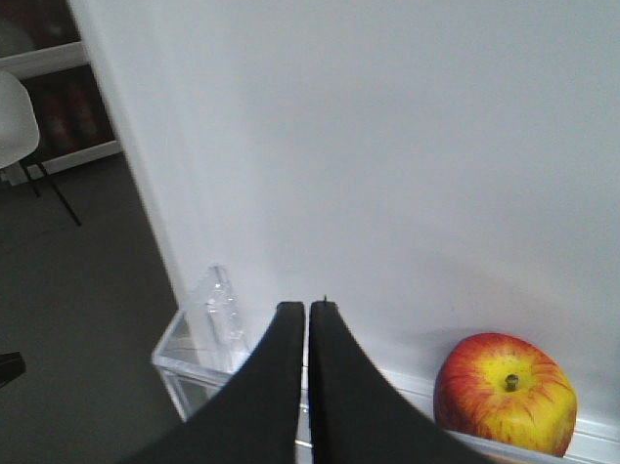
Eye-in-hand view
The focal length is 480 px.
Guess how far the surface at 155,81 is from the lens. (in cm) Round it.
Around 25 cm.
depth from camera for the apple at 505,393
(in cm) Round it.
Close to 25 cm.
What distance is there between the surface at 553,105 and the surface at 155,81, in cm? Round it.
About 19 cm, straight-line.
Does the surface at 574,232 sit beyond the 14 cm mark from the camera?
Yes
